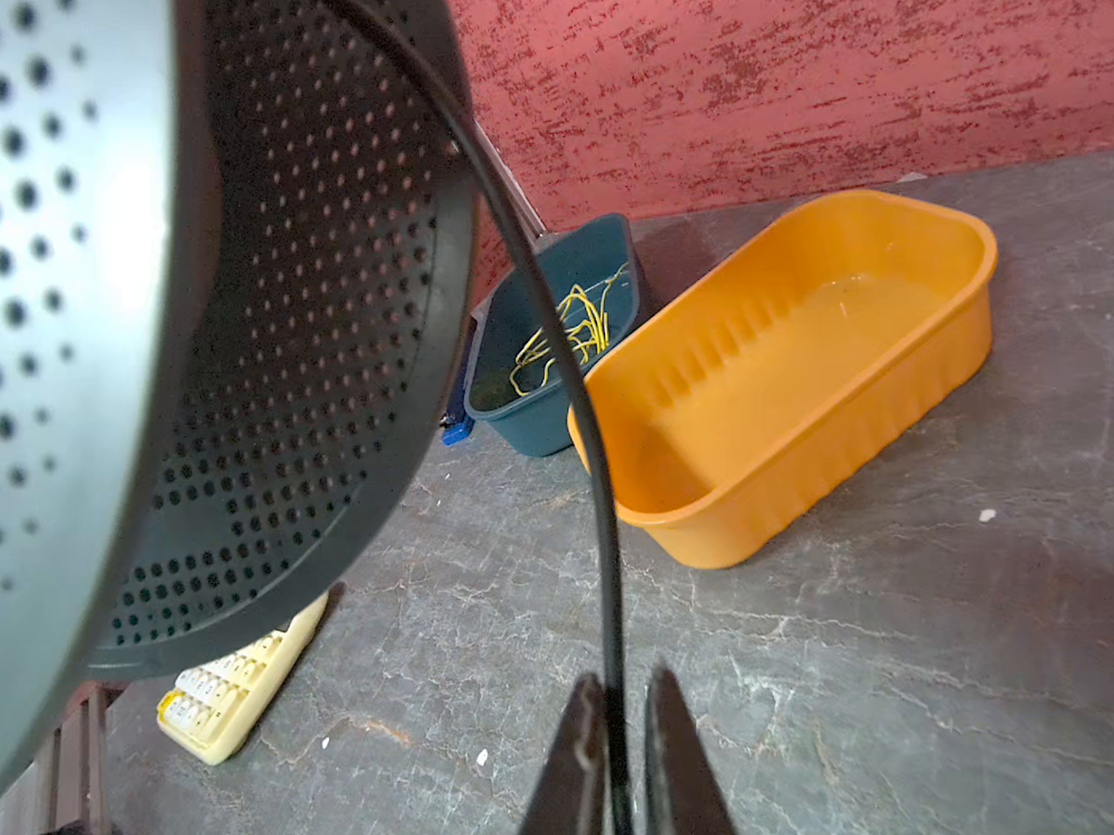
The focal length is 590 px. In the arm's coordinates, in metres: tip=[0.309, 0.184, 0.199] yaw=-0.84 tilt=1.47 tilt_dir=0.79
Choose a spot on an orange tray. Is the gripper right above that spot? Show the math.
Orange tray: at (877, 423)
Where the gripper would land: (609, 708)
Error right in the picture ≈ 0.072 m
Error up in the picture ≈ 0.187 m
Picture right, in the arm's axes = (cos(yaw), sin(yaw)) = (cos(-0.84), sin(-0.84)) = (0.667, -0.745)
Picture up, in the arm's axes = (-sin(yaw), cos(yaw)) = (0.745, 0.667)
Move = error right · picture right + error up · picture up = 0.072 · (0.667, -0.745) + 0.187 · (0.745, 0.667) = (0.187, 0.071) m
Target = tip + move = (0.309, 0.184) + (0.187, 0.071) = (0.496, 0.255) m
Length of the move = √(0.187² + 0.071²) = 0.200 m
Lined up (within 0.02 m)? 0.200 ≥ 0.02, so no
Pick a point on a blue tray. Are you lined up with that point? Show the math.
Blue tray: at (532, 423)
Where the gripper would land: (609, 708)
Error right in the picture ≈ -0.145 m
Error up in the picture ≈ 0.304 m
Picture right, in the arm's axes = (cos(yaw), sin(yaw)) = (cos(-0.84), sin(-0.84)) = (0.667, -0.745)
Picture up, in the arm's axes = (-sin(yaw), cos(yaw)) = (0.745, 0.667)
Move = error right · picture right + error up · picture up = -0.145 · (0.667, -0.745) + 0.304 · (0.745, 0.667) = (0.130, 0.311) m
Target = tip + move = (0.309, 0.184) + (0.130, 0.311) = (0.439, 0.495) m
Length of the move = √(0.130² + 0.311²) = 0.337 m
Lined up (within 0.02 m)? 0.337 ≥ 0.02, so no
